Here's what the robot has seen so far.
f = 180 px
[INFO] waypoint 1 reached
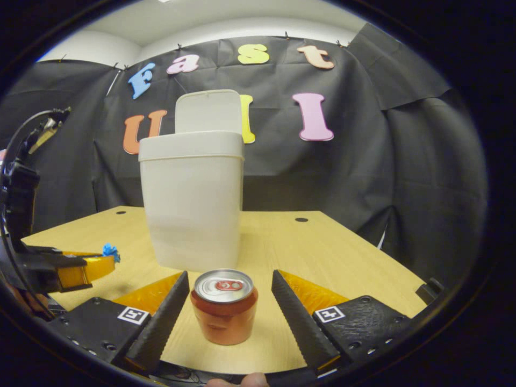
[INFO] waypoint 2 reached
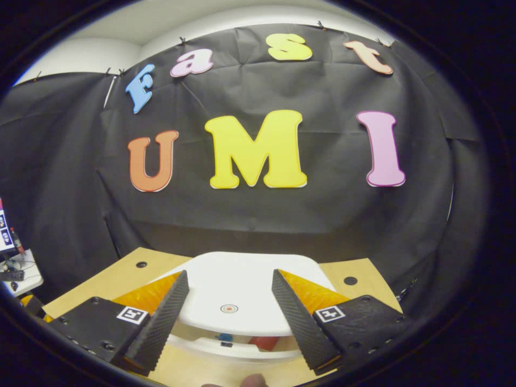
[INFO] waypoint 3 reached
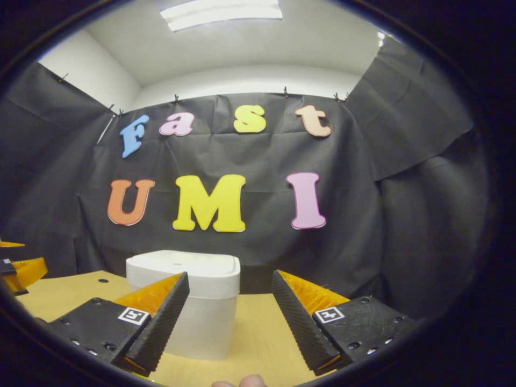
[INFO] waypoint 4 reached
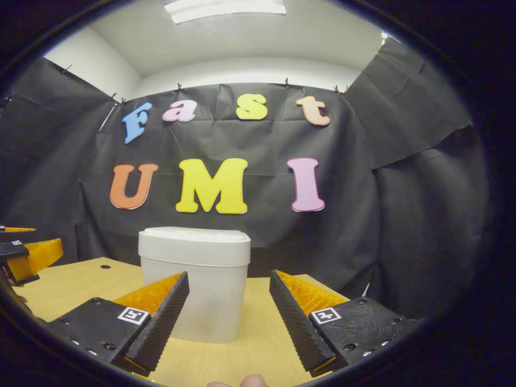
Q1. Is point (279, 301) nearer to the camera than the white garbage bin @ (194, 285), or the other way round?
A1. Point (279, 301)

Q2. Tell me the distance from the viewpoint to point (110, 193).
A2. 748 millimeters

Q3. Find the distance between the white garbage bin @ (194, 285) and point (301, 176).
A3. 730 millimeters

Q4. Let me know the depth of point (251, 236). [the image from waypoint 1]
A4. 515 millimeters

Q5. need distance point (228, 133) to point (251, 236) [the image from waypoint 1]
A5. 365 millimeters

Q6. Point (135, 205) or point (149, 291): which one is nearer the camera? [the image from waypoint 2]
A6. Point (149, 291)

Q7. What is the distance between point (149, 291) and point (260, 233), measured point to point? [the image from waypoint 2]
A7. 565 millimeters

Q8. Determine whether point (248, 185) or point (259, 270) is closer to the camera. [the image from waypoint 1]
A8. Point (259, 270)

